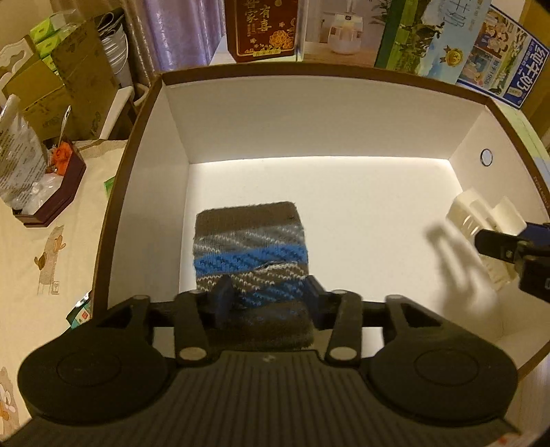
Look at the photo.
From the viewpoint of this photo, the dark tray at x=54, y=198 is 52.2cm away.
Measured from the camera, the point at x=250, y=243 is 19.7cm away.
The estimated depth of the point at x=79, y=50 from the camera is 56.3cm.
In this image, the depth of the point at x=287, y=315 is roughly 17.3cm.
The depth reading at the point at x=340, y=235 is 23.0cm.
